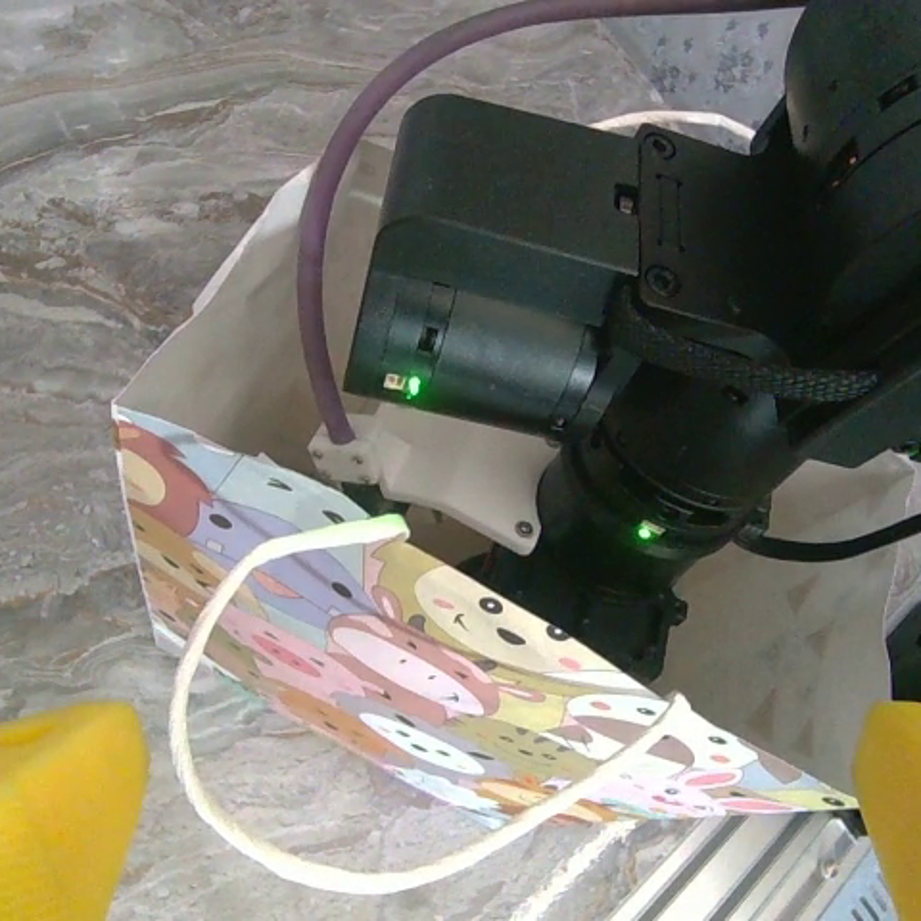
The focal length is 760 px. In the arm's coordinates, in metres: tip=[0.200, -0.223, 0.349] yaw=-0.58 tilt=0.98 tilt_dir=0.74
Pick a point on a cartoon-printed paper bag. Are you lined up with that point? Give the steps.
Cartoon-printed paper bag: at (423, 662)
Spot straight below the gripper: (267, 829)
Gap right in the image ≈ 0.022 m
Gap up in the image ≈ 0.039 m
Image right, in the arm's axes = (cos(yaw), sin(yaw)) = (cos(-0.58), sin(-0.58)) = (0.836, -0.548)
Image up, in the arm's axes = (-sin(yaw), cos(yaw)) = (0.548, 0.836)
Move = gap right × image right + gap up × image up = 0.022 × (0.836, -0.548) + 0.039 × (0.548, 0.836) = (0.040, 0.021) m
Goal = tip + move = (0.200, -0.223) + (0.040, 0.021) = (0.240, -0.202) m
Distance to move = √(0.040² + 0.021²) = 0.045 m
Lined up (within 0.02 m)? 0.045 ≥ 0.02, so no
